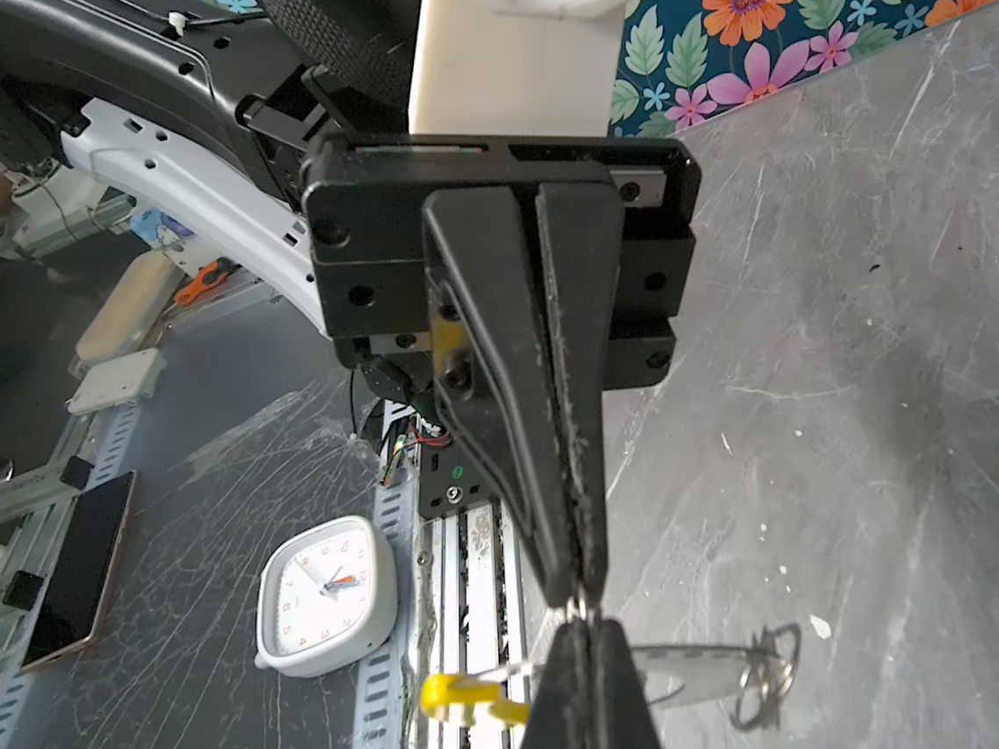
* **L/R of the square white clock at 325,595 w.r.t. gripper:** left
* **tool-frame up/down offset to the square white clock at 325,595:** down by 27.8 centimeters
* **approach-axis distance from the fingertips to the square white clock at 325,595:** 23.7 centimeters
